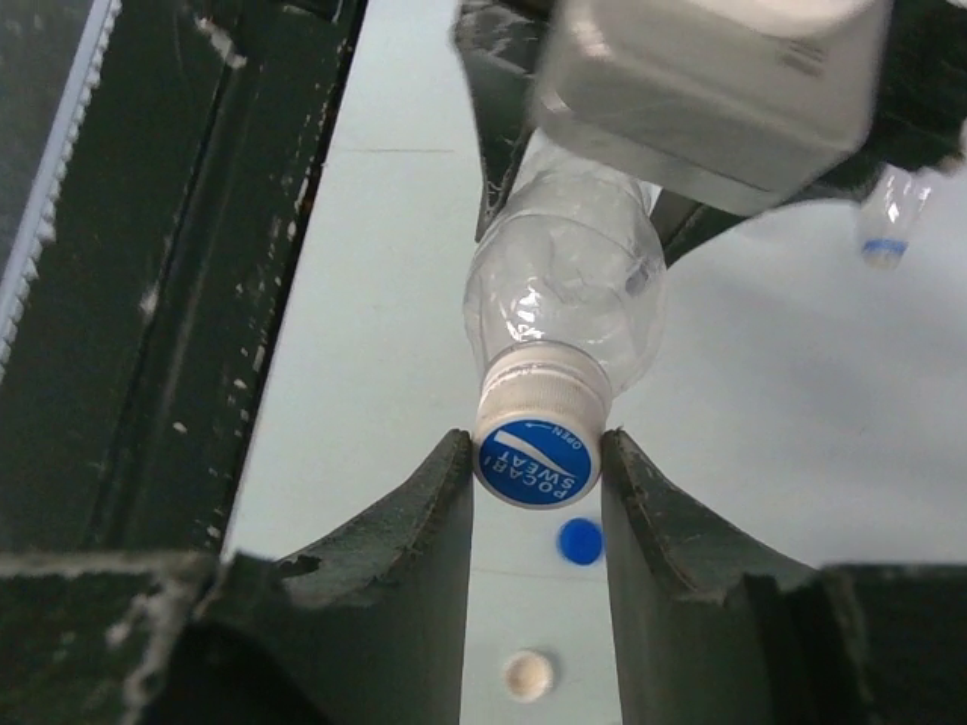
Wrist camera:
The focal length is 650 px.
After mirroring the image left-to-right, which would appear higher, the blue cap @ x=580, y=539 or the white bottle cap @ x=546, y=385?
the white bottle cap
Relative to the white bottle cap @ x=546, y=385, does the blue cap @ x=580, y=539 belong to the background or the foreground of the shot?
the background
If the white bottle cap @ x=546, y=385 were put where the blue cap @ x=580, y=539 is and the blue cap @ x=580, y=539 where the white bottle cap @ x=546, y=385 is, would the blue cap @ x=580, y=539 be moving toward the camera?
yes
